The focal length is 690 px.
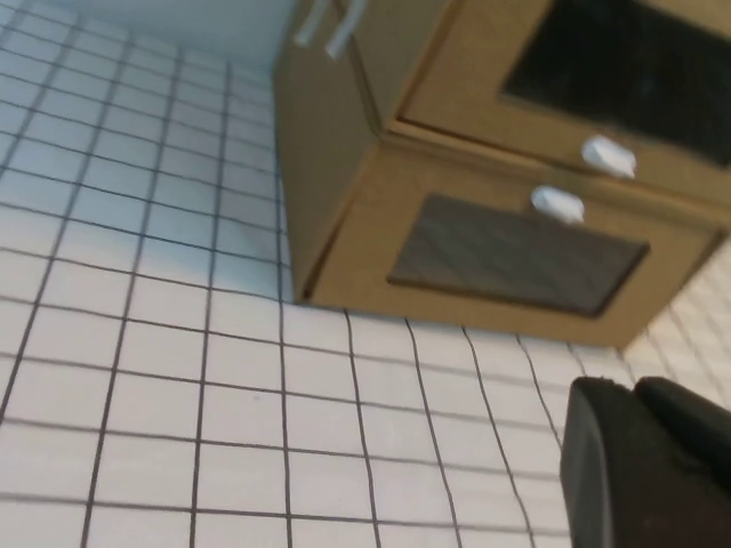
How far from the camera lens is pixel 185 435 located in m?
0.353

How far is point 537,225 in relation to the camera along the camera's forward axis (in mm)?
446

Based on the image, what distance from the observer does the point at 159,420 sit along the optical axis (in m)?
0.354

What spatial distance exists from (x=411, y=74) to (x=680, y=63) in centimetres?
14.9

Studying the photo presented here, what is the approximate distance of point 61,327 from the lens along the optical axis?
1.224 feet

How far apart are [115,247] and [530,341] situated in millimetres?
299

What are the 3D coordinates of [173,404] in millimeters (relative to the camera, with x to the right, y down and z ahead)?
(-101, 65, 364)

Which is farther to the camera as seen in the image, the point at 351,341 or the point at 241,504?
the point at 351,341

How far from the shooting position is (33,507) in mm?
302

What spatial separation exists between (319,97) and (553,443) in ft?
0.963

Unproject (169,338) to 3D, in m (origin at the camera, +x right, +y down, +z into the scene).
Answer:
(-0.112, 0.033, 0.394)

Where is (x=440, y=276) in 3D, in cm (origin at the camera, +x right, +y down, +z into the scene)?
(4.8, -0.3, 46.3)

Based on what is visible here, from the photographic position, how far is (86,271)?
40.8 centimetres

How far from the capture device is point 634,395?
10.6 centimetres

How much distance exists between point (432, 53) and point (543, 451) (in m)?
0.253

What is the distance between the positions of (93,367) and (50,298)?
0.052 metres

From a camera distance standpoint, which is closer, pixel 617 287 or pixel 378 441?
pixel 378 441

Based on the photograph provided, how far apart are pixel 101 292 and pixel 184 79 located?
282mm

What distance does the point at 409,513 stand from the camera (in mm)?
369

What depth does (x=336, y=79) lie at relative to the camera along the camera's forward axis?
486 millimetres
